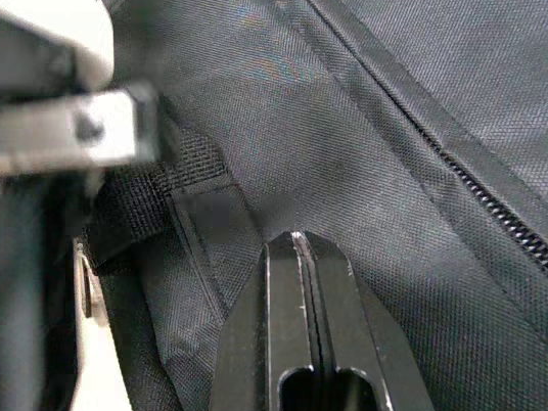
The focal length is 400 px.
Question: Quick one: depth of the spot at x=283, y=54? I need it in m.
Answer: ~0.126 m.

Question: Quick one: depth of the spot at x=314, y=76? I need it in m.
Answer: ~0.118 m.

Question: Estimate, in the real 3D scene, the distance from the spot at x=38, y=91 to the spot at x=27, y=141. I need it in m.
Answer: ~0.012 m.

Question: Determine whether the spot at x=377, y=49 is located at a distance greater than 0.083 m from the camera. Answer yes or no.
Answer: Yes.

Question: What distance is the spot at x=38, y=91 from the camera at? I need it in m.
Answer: ~0.082 m.

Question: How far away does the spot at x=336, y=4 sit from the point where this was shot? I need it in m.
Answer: ~0.131 m.

